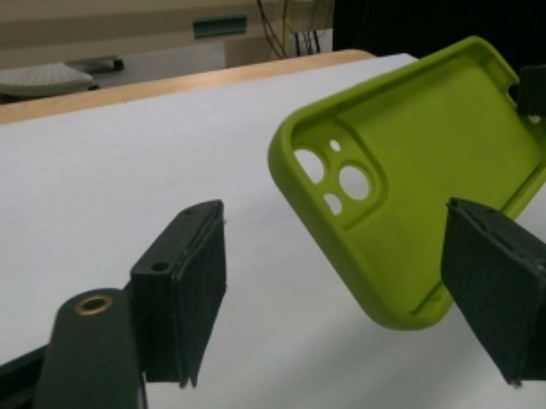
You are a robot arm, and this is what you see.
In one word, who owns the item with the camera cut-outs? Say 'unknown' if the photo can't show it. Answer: Unknown
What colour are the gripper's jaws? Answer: Black or dark grey
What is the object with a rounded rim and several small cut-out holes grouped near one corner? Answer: A phone case
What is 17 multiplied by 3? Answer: Fifty-one
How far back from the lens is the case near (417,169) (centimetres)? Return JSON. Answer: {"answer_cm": 14.9}
